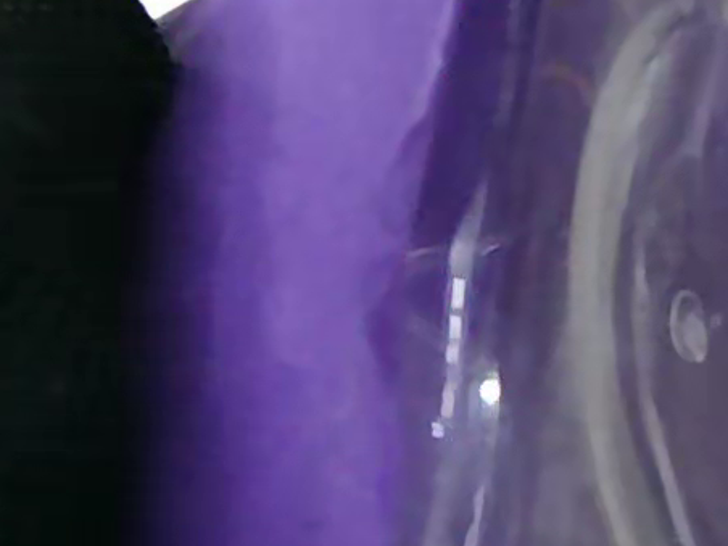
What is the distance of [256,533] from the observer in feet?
0.21

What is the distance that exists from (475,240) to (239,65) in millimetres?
30

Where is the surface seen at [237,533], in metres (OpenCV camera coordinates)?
(-0.009, 0.019, 0.066)

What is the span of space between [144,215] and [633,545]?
1.93 inches

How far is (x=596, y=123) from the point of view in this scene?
6.8 centimetres

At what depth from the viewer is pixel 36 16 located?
0.07 meters

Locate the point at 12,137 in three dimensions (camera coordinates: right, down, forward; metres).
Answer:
(-0.027, -0.010, 0.071)

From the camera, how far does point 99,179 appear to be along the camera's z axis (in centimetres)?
7.5

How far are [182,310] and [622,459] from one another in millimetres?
37

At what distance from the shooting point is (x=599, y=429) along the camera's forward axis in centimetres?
6.6

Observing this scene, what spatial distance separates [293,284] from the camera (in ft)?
0.22

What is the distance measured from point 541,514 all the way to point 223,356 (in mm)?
27

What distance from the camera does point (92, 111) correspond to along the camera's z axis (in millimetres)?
76

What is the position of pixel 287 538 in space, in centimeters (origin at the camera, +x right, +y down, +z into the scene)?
(-0.5, 1.8, 6.3)

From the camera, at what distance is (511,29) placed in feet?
0.21

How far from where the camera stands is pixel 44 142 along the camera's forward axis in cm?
7.2

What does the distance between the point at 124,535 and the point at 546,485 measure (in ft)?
0.11

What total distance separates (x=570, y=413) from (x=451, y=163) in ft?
0.07
